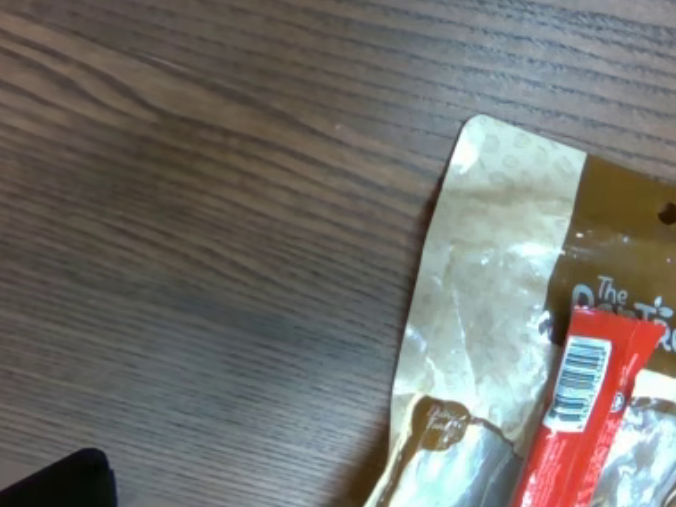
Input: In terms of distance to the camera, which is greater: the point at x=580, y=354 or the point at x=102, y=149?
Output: The point at x=102, y=149
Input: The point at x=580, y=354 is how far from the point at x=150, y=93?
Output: 0.161 m
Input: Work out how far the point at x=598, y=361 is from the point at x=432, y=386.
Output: 0.060 m
